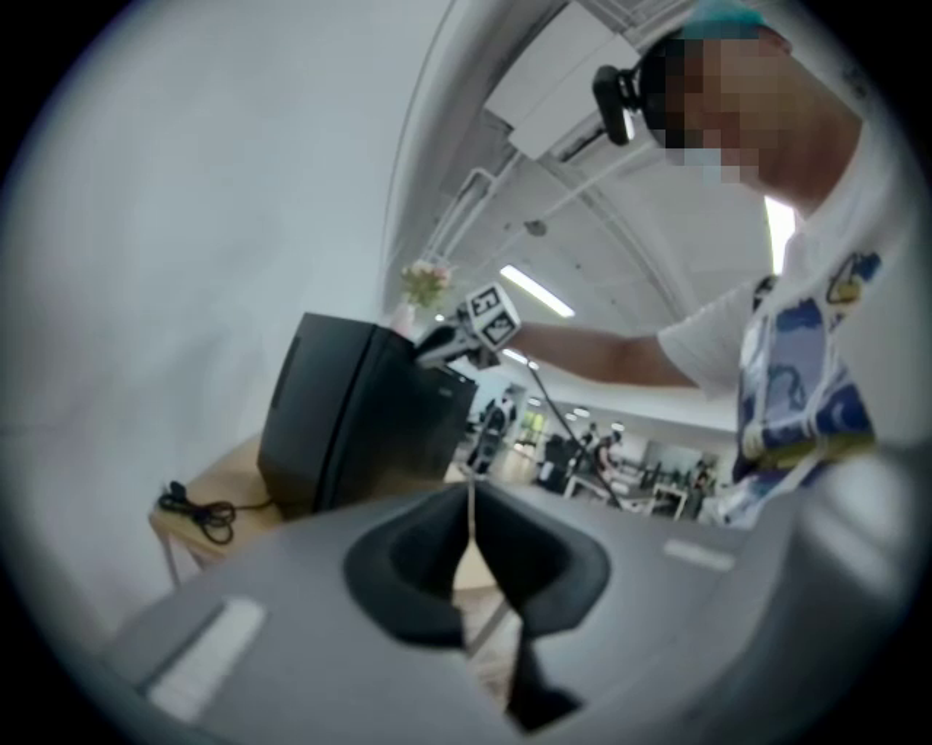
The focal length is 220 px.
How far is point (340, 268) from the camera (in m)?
0.987
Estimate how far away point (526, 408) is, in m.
5.154
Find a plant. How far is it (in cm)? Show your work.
Position in the image: (425, 280)
Opposite edges: (417, 305), (429, 264)
Span in pixels = √((429 − 417)² + (305 − 264)²) = 43 px
Physical span ≈ 12.7 cm
Depth = focal length × physical span / span in pixels = 220 × 12.7 / 43 = 65.0 cm
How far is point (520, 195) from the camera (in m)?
2.129
